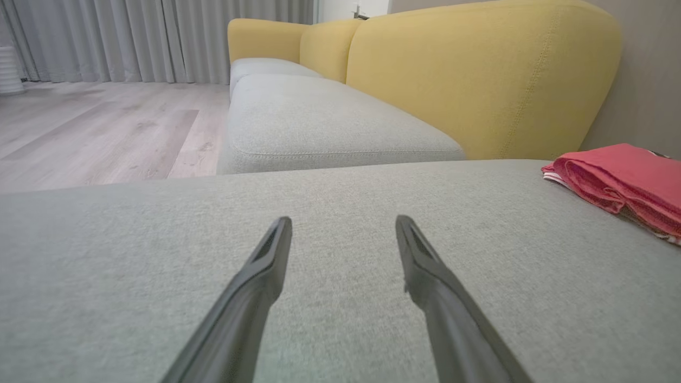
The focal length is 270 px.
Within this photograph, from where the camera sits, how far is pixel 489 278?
171 millimetres

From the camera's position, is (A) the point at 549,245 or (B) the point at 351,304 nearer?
(B) the point at 351,304

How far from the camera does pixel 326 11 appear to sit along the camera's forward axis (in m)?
2.65

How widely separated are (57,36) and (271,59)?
7.430 feet

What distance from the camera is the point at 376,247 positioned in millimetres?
188

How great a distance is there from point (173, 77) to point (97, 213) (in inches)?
135.59

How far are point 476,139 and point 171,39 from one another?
333.6 cm

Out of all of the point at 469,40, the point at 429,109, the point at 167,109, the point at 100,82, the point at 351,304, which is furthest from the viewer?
the point at 100,82

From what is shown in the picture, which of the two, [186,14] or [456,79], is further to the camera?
[186,14]

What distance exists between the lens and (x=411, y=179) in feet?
1.04

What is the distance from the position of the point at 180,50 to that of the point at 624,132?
3563 mm

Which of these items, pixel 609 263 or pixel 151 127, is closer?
pixel 609 263

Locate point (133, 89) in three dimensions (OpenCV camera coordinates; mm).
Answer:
(-1950, -969, 2477)

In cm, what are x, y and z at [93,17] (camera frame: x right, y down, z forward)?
(-240.7, -170.3, 250.2)

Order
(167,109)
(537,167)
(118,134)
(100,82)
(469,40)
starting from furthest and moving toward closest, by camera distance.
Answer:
(100,82) > (167,109) > (118,134) > (469,40) > (537,167)

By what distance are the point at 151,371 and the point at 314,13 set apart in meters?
3.63

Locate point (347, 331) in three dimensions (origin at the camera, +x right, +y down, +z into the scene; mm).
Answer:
(3, 71, 130)

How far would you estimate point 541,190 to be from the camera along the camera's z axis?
0.32 metres

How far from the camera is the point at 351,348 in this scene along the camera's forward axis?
12.4cm

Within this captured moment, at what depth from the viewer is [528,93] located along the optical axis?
1.870 ft

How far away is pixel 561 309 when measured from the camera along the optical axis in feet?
0.50

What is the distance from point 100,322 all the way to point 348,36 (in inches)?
63.88

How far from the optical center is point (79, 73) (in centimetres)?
263.2
